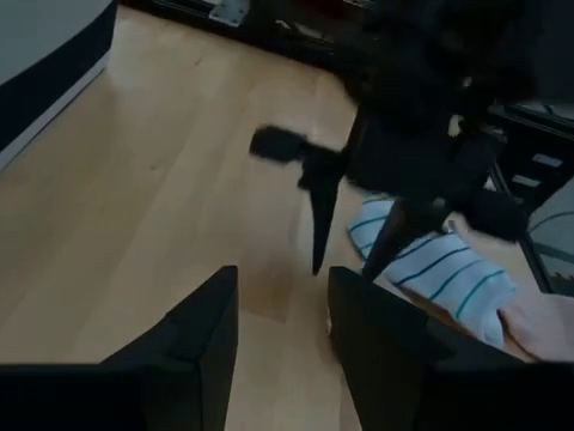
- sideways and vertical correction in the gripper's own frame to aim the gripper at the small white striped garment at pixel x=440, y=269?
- 0.144 m right, 0.091 m down
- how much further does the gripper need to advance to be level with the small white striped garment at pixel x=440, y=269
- 0.185 m
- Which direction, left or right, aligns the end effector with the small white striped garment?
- right
